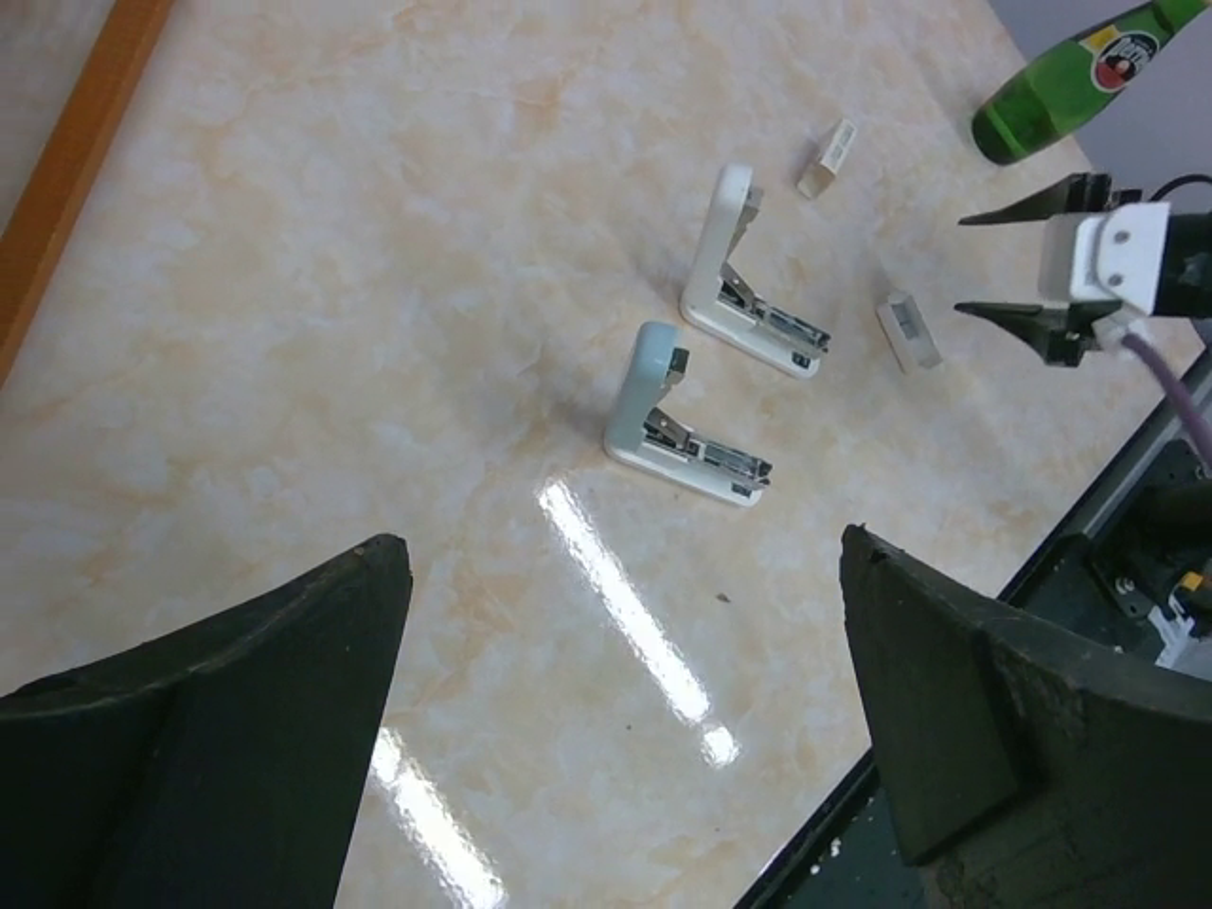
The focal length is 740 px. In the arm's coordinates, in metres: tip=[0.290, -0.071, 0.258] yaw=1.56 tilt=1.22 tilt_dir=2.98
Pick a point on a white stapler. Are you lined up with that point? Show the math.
White stapler: at (646, 436)
Where the gripper would land, going straight down: (435, 638)
Offset right in the picture ≈ 0.102 m
Offset up in the picture ≈ 0.109 m
Picture right, in the arm's axes = (cos(yaw), sin(yaw)) = (cos(1.56), sin(1.56)) = (0.011, 1.000)
Picture up, in the arm's axes = (-sin(yaw), cos(yaw)) = (-1.000, 0.011)
Move = offset right · picture right + offset up · picture up = 0.102 · (0.011, 1.000) + 0.109 · (-1.000, 0.011) = (-0.108, 0.103) m
New position = tip + move = (0.290, -0.071) + (-0.108, 0.103) = (0.182, 0.032) m
Length of the move = √((-0.108)² + 0.103²) = 0.149 m
Lined up (within 0.02 m)? 0.149 ≥ 0.02, so no
